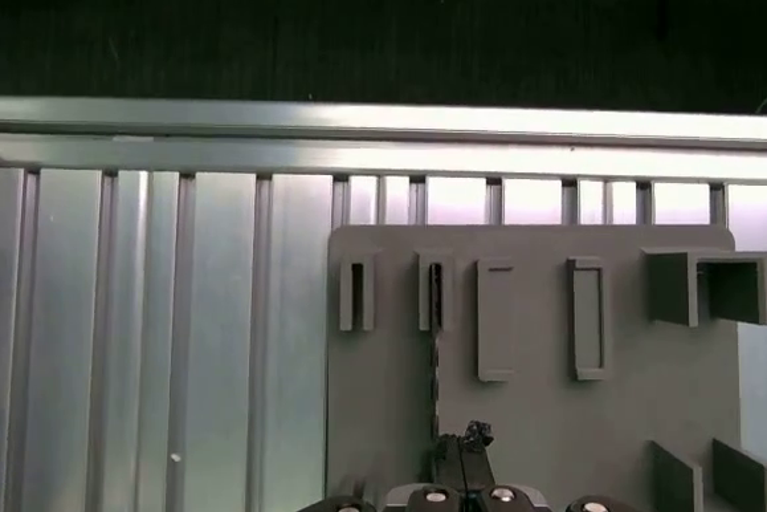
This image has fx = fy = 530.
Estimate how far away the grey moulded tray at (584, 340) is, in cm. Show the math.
Actual span ~ 20.9 cm
Opposite edges: (327, 385), (738, 385)
Apparent span = 738 - 327 = 411 px
Depth = focal length * actual span / apparent span = 530 * 20.9 / 411 = 27.0 cm
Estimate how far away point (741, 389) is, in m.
0.27
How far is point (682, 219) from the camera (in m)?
0.28
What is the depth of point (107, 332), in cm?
26.3
